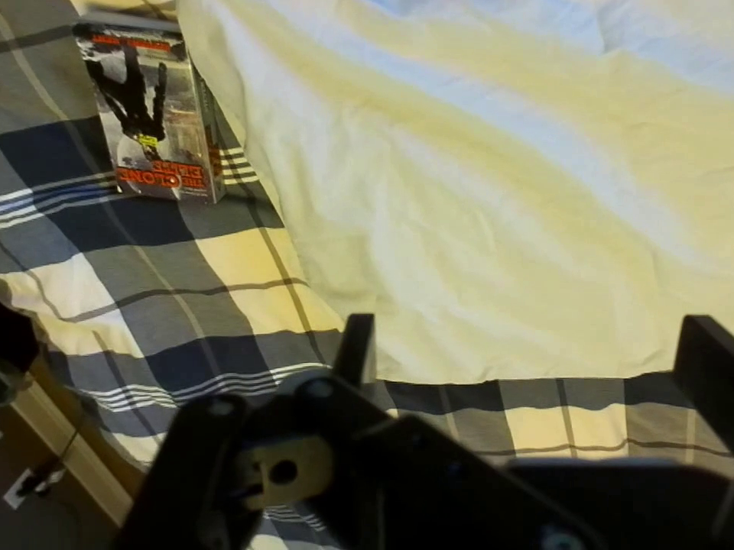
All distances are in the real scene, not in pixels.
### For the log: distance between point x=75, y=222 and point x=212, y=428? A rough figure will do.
In the real scene, point x=75, y=222 and point x=212, y=428 are separated by 644 mm, point to point.

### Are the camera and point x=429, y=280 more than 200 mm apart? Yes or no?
yes

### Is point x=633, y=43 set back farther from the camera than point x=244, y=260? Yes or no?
no

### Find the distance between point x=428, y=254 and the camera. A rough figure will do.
Looking through the camera, point x=428, y=254 is about 512 mm away.

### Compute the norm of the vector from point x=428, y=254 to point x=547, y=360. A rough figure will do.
Straight-line distance, point x=428, y=254 to point x=547, y=360: 184 mm.

